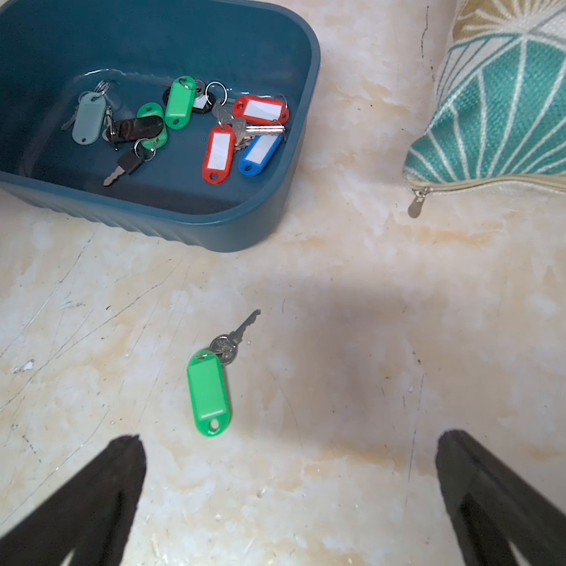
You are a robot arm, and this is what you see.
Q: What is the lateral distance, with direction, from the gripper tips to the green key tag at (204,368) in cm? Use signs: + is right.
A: -5.5
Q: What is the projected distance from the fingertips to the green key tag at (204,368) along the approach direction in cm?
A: 9.6
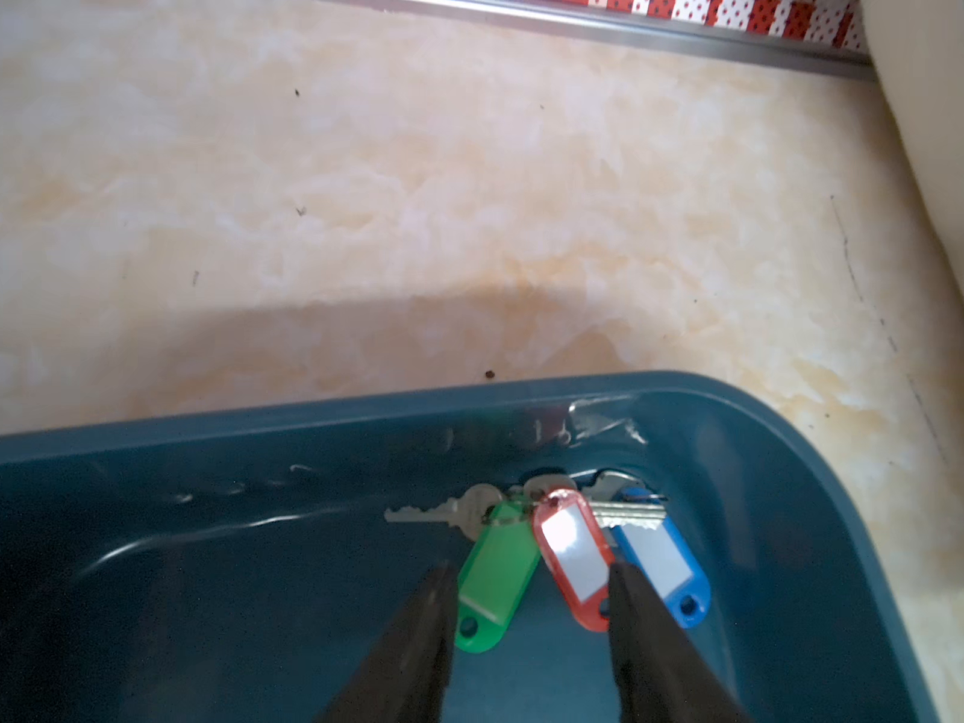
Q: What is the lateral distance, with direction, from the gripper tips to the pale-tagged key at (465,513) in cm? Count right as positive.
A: -2.3
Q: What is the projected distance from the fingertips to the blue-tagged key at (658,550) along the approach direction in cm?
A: 4.1
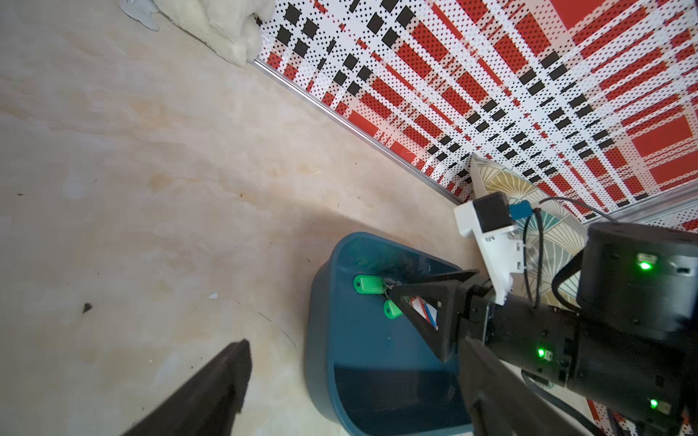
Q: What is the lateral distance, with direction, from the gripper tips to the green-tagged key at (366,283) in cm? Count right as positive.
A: +1.8
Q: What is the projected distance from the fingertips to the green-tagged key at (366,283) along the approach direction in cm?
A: 17.3
